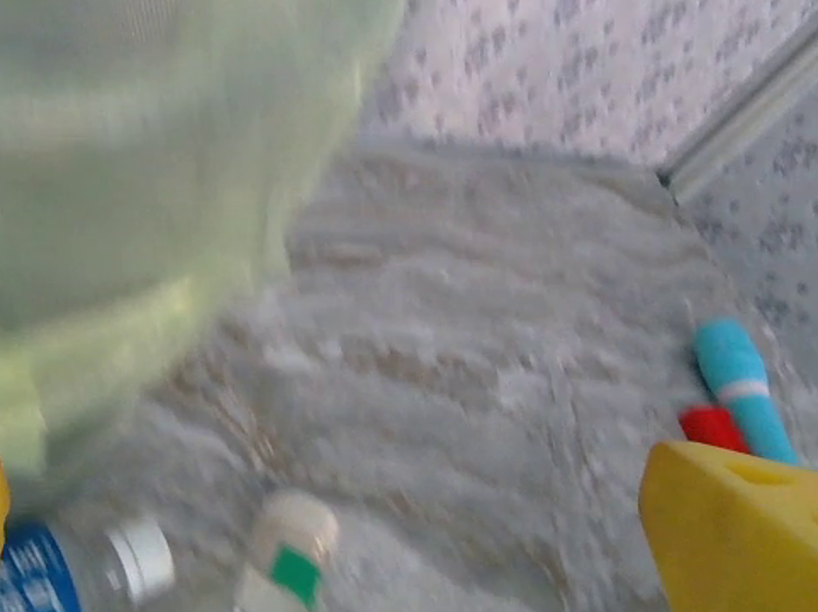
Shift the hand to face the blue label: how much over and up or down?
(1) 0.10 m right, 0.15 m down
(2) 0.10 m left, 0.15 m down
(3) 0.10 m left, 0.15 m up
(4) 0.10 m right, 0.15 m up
2
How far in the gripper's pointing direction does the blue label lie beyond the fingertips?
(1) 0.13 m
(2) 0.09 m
2
